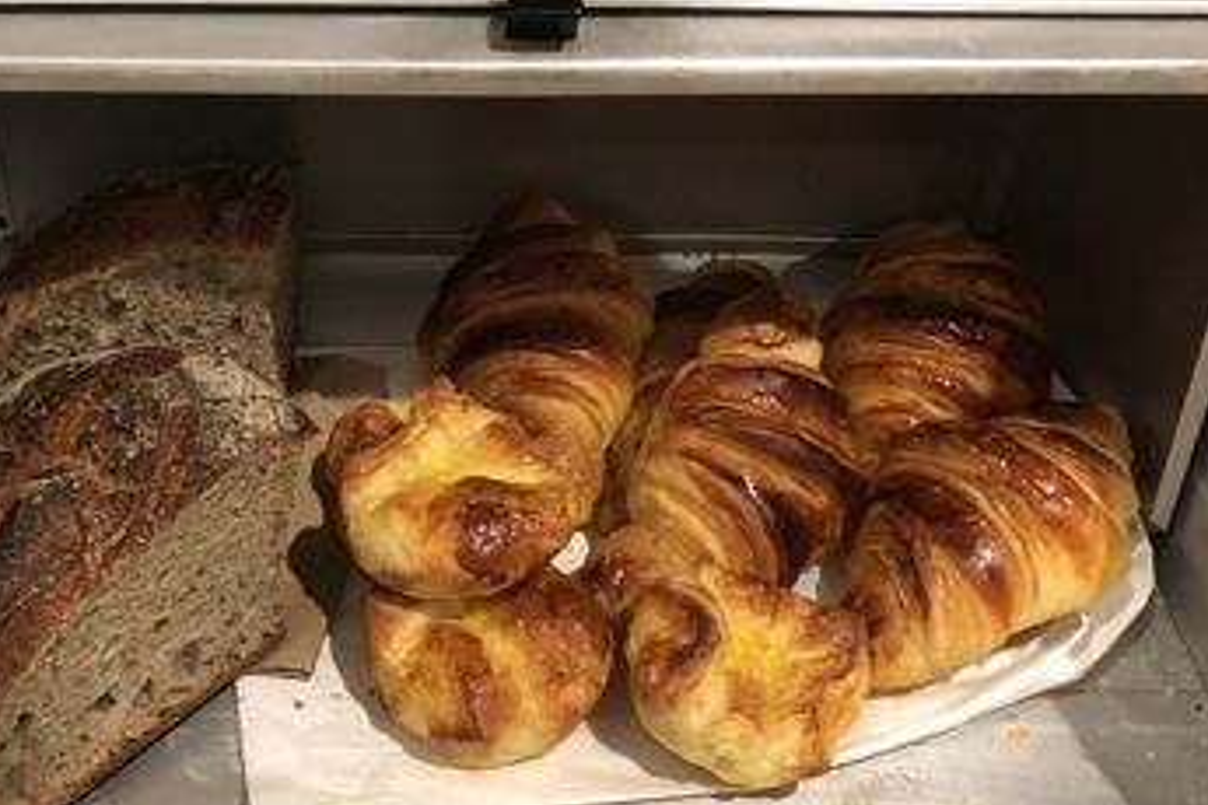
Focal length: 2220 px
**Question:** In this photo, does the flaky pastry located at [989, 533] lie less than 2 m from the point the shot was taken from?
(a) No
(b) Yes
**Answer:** (b) Yes

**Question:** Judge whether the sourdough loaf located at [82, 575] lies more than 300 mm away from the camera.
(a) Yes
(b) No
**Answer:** (a) Yes

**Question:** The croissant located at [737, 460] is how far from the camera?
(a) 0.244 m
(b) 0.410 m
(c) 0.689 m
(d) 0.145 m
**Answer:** (c) 0.689 m

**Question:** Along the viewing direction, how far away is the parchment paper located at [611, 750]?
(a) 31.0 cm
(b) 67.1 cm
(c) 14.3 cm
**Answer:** (b) 67.1 cm

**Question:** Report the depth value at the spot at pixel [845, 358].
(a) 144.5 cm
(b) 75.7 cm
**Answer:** (b) 75.7 cm

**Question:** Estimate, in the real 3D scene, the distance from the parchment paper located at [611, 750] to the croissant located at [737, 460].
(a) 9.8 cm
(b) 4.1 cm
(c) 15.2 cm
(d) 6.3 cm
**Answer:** (a) 9.8 cm

